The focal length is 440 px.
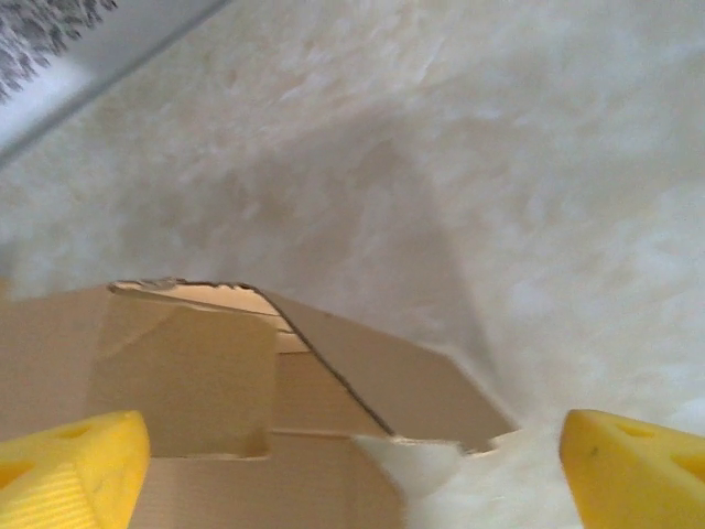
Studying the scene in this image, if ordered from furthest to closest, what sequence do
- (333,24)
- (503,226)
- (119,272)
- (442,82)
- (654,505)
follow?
(119,272)
(333,24)
(442,82)
(503,226)
(654,505)

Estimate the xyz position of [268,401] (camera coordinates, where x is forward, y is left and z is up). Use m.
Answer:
(0.140, 0.027, -0.043)

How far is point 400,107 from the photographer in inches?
10.82

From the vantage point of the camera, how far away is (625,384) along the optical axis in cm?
18.7

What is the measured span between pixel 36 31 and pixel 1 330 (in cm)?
43.6

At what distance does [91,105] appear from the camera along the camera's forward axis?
0.483 m

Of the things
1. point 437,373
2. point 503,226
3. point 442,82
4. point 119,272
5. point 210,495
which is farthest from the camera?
point 119,272

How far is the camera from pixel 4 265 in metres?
0.505

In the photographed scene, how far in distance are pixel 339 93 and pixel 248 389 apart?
0.759 feet

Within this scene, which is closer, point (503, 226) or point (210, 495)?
point (503, 226)

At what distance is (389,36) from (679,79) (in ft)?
0.561

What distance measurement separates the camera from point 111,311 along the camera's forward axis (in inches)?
5.06

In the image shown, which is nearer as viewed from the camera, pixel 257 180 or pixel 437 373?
pixel 437 373

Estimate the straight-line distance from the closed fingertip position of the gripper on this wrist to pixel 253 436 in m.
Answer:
0.054

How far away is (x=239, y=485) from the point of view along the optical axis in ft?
0.901

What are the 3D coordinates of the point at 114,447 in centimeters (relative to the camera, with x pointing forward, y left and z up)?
(8.1, 4.5, -3.4)

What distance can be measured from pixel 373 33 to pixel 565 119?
0.149m

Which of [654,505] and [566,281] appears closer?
[654,505]

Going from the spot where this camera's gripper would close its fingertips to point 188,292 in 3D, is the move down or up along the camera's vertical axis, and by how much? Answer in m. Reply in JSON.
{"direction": "up", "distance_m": 0.028}

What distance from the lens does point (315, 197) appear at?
0.963 feet

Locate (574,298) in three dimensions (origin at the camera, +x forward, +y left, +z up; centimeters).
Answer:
(20.4, -10.5, -1.4)

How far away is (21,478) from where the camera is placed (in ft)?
0.214

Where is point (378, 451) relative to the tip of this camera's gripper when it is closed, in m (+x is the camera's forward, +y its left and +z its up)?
(0.141, -0.013, -0.063)

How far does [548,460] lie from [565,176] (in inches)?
5.36

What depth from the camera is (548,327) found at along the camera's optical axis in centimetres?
20.6

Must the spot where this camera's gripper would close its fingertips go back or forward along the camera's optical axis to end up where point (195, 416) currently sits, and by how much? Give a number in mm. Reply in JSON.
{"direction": "forward", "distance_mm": 36}

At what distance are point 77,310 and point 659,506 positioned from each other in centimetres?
15.3
